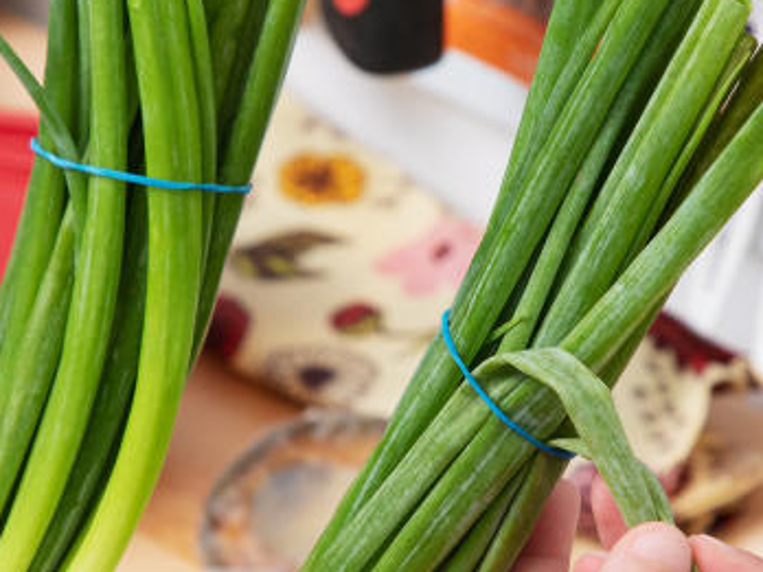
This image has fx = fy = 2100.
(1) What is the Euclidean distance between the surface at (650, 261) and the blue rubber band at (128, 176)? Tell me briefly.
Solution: Roughly 11.6 centimeters.
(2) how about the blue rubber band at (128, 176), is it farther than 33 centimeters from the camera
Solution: yes
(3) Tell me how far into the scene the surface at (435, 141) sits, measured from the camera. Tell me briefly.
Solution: Roughly 86.9 centimeters from the viewpoint.
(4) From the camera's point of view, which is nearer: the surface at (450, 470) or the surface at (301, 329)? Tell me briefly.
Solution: The surface at (450, 470), by the look of it.
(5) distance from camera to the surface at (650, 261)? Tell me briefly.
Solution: Depth: 42.1 centimeters.
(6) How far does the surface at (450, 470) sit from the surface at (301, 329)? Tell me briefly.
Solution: approx 35.1 centimeters
